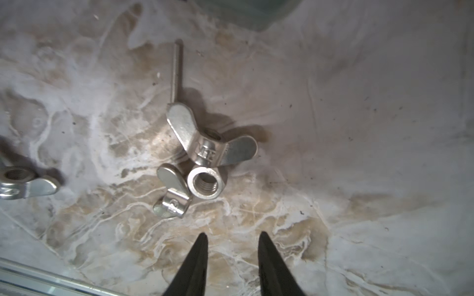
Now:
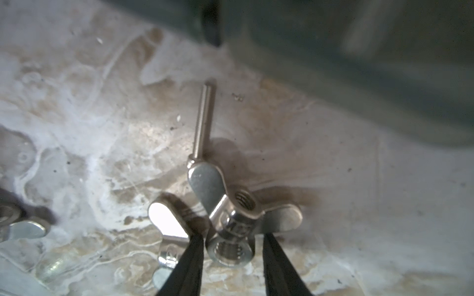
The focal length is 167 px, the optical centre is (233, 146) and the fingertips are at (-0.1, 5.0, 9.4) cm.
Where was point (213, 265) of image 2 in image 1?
[197, 209]
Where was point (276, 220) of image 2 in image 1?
[238, 149]
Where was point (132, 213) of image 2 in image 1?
[127, 166]
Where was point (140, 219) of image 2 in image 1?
[134, 170]
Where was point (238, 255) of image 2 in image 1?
[213, 189]
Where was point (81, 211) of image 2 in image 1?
[85, 168]
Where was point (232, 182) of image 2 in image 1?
[204, 126]
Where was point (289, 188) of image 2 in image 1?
[248, 127]
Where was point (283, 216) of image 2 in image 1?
[243, 144]
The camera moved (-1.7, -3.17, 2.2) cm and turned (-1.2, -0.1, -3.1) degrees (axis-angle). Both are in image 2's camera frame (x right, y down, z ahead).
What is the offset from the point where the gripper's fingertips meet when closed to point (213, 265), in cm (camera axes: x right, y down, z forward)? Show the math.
Same point in image 1: (197, 209)
Lens distortion: small
Corrected for the turn = (197, 209) rotated by (1.2, 0.1, 3.1) degrees = (194, 203)
Shift in y = 203 - 265 = -62 px
Pixels from centre = 203 - 146 = 57 px
Depth = (focal length × move down - pixels from centre × move ahead) / shift = (167 × (-3.17) - 57 × 2.2) / (-62) = (-529.39 - 125.4) / (-62) = -654.79 / (-62) = 10.6 cm
Right of the camera ≈ -1.3 cm
Down from the camera ≈ 7.1 cm
From the fingertips = (right, down, depth) - fingertips = (-1.3, 7.1, 10.6) - (-0.1, 5.0, 9.4) = (-1.2, 2.1, 1.2) cm
Between the fingers? no
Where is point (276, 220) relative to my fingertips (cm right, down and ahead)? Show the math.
Same point in image 1: (238, 149)
Lens distortion: small
Corrected for the turn = (238, 149) rotated by (1.2, 0.1, 3.1) degrees = (238, 146)
Shift in y = 146 - 220 = -74 px
Pixels from centre = 146 - 146 = 0 px
Depth = (focal length × move down - pixels from centre × move ahead) / shift = (167 × (-3.17) - 0 × 2.2) / (-74) = (-529.39 - 0) / (-74) = -529.39 / (-74) = 7.2 cm
Right of the camera ≈ 1.9 cm
Down from the camera ≈ 3.0 cm
From the fingertips = (right, down, depth) - fingertips = (1.9, 3.0, 7.2) - (-0.1, 5.0, 9.4) = (2.0, -2.0, -2.2) cm
Between the fingers? no
